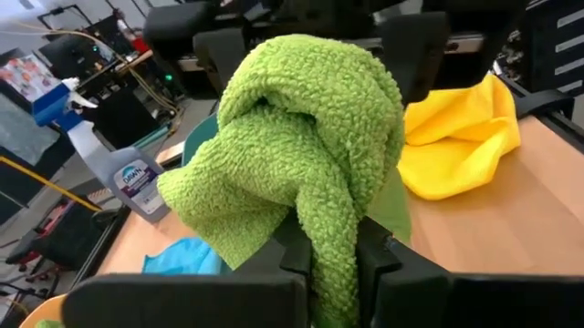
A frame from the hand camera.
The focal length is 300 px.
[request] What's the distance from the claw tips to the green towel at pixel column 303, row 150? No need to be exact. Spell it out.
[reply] Thirty-seven millimetres
